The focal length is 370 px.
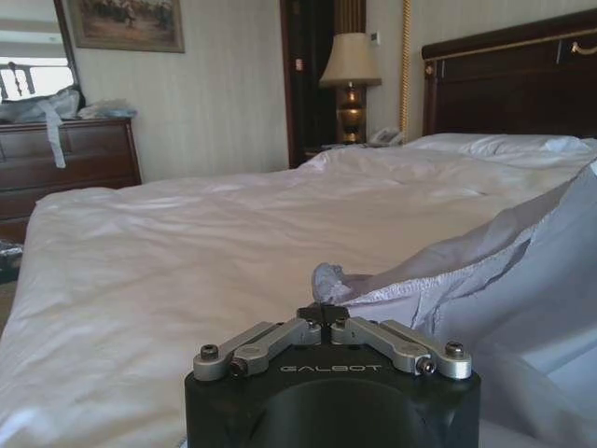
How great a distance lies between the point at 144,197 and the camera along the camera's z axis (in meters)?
1.191

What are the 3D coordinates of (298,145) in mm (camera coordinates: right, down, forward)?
(-16, -867, 3811)

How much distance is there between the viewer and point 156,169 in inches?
127.47

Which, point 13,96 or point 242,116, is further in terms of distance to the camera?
point 242,116

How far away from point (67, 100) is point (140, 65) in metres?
0.775

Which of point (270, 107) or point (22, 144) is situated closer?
point (22, 144)

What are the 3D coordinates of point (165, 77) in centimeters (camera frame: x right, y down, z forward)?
(-114.9, -129.3, 310.8)

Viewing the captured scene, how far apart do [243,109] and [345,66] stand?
4.631ft

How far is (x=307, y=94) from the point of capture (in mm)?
3699

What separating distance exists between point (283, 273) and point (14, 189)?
2.549 meters

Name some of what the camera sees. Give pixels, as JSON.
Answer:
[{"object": "clothes", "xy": [522, 271]}]

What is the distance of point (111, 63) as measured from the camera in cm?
286.7

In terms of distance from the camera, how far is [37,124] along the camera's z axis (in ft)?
7.573

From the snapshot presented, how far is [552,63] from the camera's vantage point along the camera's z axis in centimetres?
170.3

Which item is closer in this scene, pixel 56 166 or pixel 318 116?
pixel 56 166

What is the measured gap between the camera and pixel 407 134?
254.1cm

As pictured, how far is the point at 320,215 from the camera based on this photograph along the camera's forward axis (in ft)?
2.818

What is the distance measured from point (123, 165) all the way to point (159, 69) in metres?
0.980
